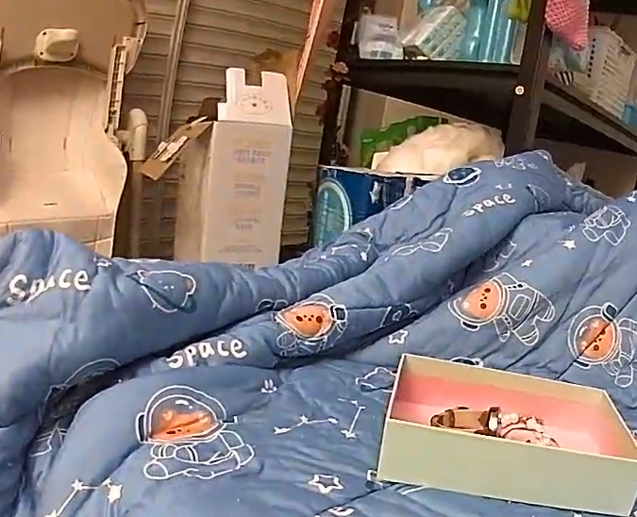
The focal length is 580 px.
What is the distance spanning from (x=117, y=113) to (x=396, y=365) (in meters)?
1.138

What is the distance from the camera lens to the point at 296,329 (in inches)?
22.05

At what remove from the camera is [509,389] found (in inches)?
20.12

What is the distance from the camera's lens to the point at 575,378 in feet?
1.947

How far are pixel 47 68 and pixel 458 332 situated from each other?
1.255 m

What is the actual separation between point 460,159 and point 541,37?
0.894 ft

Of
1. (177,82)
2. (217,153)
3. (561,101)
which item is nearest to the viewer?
(217,153)

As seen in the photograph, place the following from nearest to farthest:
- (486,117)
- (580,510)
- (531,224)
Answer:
(580,510) → (531,224) → (486,117)

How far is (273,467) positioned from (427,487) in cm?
11.2

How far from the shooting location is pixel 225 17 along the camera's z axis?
5.738 ft

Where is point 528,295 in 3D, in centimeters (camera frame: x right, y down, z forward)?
(23.0, 3.7, 61.0)

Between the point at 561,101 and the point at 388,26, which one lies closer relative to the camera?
the point at 561,101

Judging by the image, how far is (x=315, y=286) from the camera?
24.84 inches

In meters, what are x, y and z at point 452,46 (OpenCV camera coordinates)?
(0.264, -0.462, 1.159)

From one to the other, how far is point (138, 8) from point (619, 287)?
1393 mm

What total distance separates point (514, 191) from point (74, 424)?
1.974 ft

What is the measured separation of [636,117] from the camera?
142.9 centimetres

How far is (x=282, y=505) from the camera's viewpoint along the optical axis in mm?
338

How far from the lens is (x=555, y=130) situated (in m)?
1.423

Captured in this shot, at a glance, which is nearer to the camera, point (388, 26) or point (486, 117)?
point (388, 26)

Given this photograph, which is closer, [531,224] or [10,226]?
[531,224]

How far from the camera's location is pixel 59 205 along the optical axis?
1.302m

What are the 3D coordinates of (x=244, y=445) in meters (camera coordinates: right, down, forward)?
(-0.056, 0.133, 0.401)
